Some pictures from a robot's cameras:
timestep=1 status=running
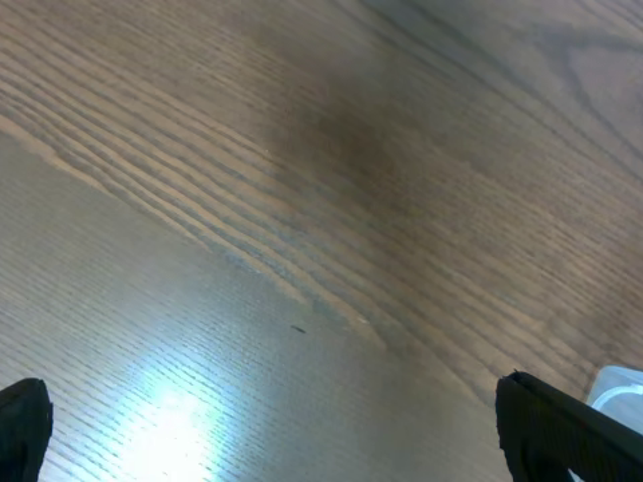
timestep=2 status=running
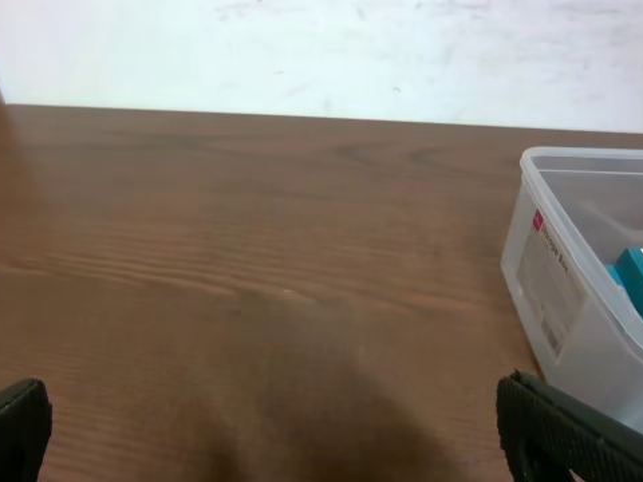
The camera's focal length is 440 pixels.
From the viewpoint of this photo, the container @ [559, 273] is 259 mm away.
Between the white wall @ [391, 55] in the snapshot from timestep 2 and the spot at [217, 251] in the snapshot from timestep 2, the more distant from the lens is the white wall @ [391, 55] in the snapshot from timestep 2.
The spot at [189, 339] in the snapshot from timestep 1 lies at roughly 289 mm from the camera.
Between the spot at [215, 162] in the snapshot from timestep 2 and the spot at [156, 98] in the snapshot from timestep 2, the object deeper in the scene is the spot at [156, 98] in the snapshot from timestep 2.
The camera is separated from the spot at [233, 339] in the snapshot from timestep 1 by 293 mm.
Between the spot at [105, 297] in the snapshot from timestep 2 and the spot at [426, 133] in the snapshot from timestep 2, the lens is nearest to the spot at [105, 297] in the snapshot from timestep 2.
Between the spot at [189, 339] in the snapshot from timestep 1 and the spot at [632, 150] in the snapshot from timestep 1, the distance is 349 mm.
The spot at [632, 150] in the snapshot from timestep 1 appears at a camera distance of 337 mm.
